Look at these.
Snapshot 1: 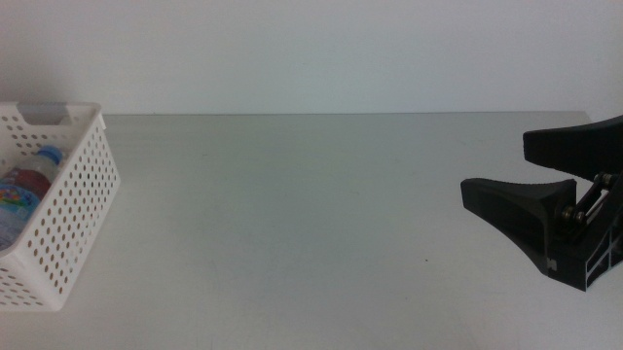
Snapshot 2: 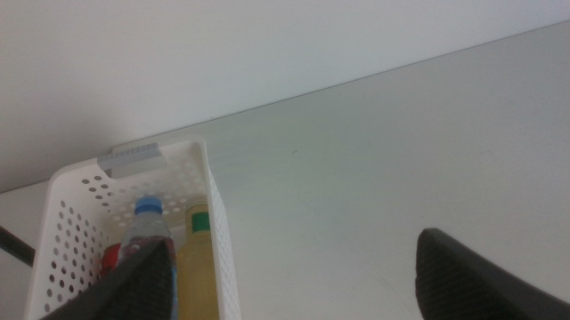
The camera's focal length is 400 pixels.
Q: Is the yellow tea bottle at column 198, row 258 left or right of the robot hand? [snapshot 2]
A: left
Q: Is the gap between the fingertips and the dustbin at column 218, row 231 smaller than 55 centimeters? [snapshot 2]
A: yep
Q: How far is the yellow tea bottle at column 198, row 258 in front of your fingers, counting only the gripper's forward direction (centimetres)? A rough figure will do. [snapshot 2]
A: 30 centimeters
